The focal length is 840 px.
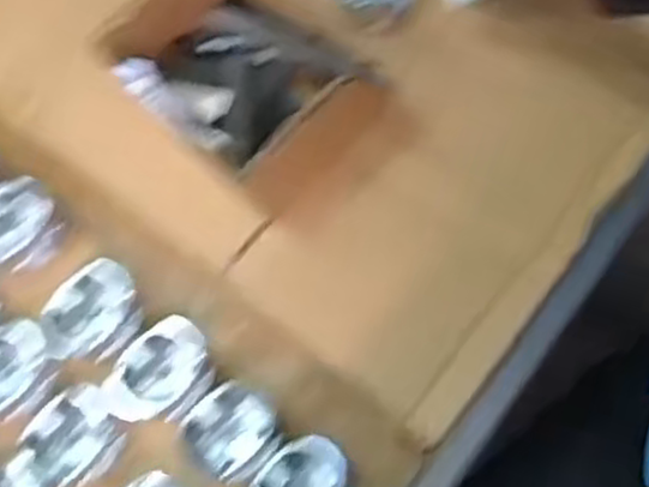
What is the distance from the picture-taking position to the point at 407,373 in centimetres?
71.3

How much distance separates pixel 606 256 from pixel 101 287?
1.456 feet

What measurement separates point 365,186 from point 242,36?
170 millimetres

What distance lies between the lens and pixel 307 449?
68.5 cm

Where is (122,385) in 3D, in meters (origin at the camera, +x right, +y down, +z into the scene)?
(-0.166, 0.117, 0.724)

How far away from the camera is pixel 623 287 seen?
2.043ft

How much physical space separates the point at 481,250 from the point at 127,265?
12.70 inches

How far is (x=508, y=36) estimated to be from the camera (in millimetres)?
767

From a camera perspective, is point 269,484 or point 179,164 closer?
point 269,484

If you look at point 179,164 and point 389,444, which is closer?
point 389,444

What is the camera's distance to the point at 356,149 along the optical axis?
2.507 ft

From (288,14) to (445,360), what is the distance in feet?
1.096

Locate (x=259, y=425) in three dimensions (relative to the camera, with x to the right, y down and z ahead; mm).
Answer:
(-52, 148, 704)

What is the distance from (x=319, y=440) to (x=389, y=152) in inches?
10.26

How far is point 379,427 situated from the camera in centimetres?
71.5

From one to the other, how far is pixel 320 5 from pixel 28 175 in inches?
12.47

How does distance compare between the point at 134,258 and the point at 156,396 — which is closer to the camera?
the point at 156,396

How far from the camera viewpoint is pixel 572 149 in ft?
2.462

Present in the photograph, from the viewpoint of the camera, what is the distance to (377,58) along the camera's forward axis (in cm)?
76.6

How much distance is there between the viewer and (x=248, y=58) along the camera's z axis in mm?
755

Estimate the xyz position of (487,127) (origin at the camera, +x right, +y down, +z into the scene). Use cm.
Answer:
(15.0, -10.7, 76.5)
